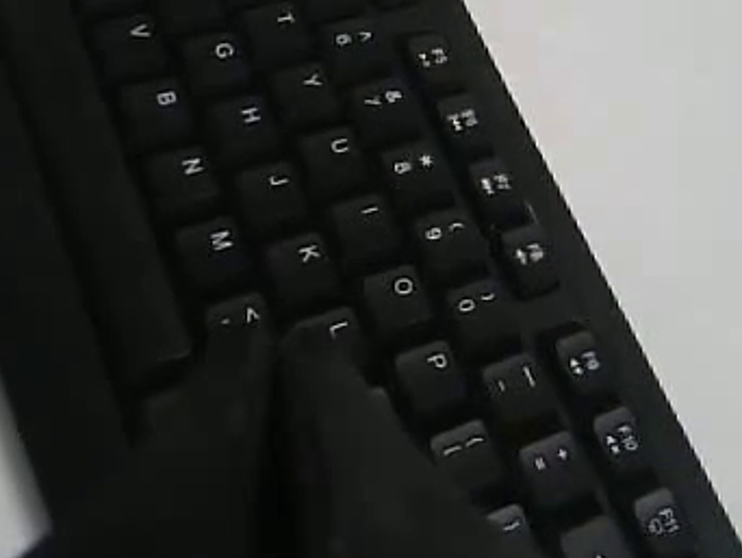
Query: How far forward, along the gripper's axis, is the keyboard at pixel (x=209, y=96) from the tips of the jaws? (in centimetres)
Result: 14.9 cm
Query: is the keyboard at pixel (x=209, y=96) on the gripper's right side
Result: No
